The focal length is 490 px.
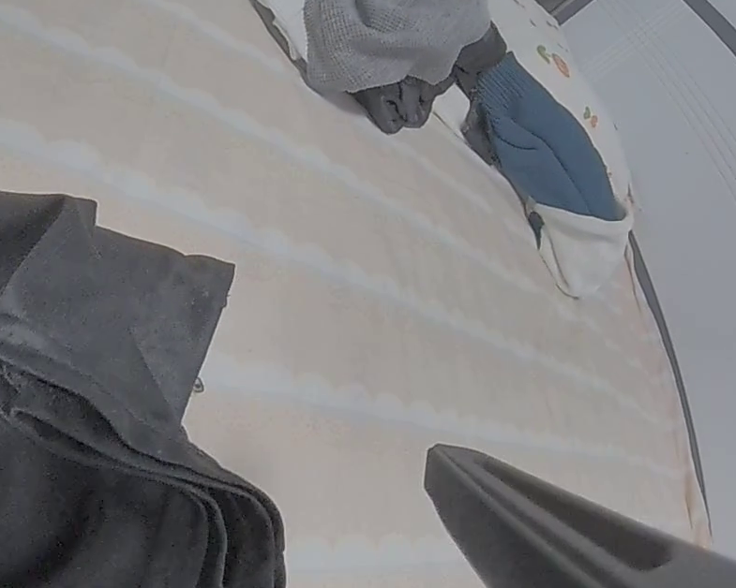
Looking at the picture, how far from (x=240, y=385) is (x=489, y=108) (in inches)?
18.30

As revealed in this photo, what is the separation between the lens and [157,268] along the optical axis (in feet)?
0.609

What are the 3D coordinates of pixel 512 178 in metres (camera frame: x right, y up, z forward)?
(0.177, 0.133, 0.591)

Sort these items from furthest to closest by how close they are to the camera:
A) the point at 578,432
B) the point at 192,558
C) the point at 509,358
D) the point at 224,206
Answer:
the point at 578,432, the point at 509,358, the point at 224,206, the point at 192,558

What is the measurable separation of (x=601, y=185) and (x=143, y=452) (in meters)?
0.555

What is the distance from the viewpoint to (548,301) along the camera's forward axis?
1.770 feet

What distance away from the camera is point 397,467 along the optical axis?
27.0cm

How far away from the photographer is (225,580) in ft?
0.536

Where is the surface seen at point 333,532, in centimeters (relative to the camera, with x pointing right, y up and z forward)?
(-1.1, -11.1, 22.2)

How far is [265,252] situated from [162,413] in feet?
0.365

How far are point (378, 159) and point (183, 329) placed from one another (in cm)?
24.4

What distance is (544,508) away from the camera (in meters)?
0.078

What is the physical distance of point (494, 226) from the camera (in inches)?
20.00

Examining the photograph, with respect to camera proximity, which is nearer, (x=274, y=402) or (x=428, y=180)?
(x=274, y=402)

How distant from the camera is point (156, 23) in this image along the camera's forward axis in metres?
0.250

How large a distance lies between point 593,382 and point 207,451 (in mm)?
492

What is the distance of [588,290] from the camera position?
1.979ft

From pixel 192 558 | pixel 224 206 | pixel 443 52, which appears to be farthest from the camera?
pixel 443 52

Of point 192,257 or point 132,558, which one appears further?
point 192,257

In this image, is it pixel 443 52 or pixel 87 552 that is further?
pixel 443 52

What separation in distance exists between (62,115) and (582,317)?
0.600m

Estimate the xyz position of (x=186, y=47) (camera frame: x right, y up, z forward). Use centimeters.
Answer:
(-10.7, 15.5, 26.4)

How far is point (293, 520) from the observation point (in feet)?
0.683
